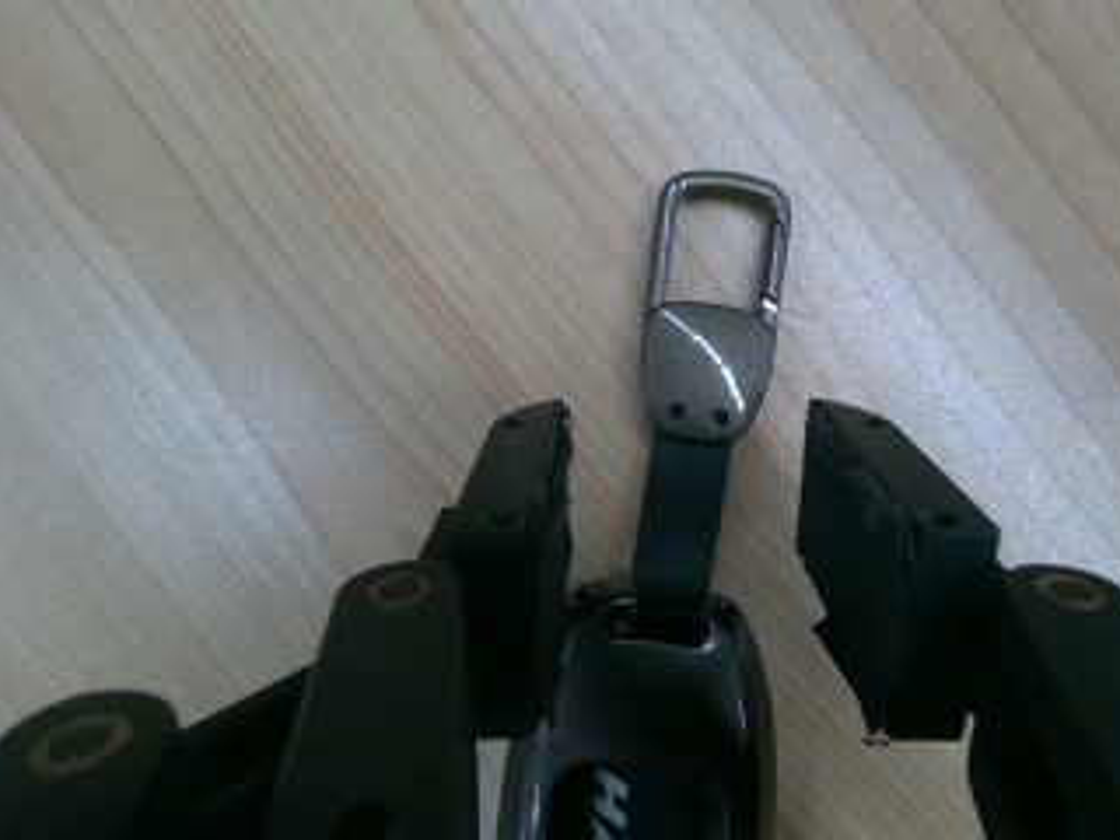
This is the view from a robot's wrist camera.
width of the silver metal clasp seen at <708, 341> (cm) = 2.0
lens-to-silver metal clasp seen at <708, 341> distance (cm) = 11.7
